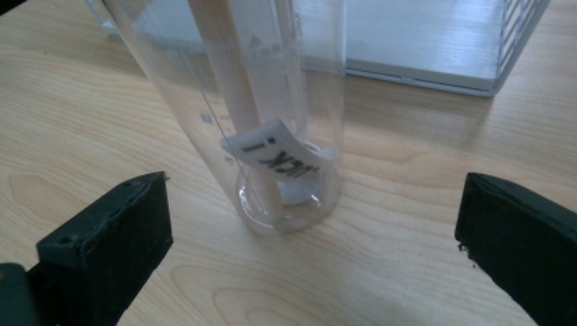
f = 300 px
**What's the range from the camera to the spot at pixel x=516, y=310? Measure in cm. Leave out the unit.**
13.3

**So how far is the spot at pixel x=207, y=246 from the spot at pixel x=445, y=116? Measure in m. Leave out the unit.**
0.179

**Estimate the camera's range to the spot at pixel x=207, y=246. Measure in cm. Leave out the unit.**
17.4

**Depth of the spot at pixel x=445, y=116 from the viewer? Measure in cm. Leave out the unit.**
20.4

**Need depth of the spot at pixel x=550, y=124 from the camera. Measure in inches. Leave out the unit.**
7.4

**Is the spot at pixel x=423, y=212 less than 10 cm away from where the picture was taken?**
no

